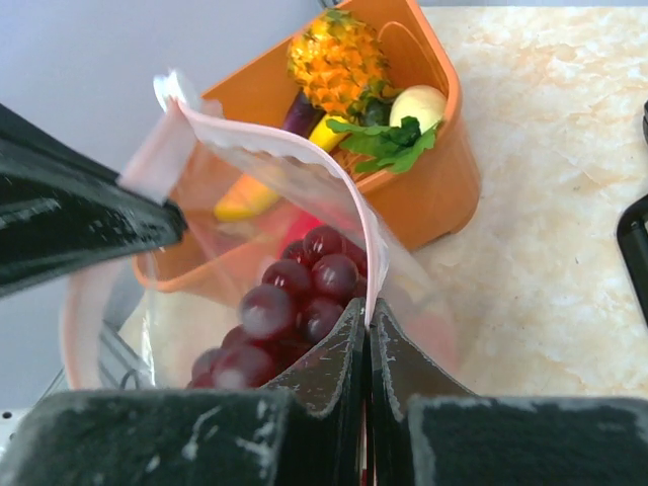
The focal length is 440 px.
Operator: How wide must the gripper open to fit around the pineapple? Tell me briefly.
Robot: 0.096 metres
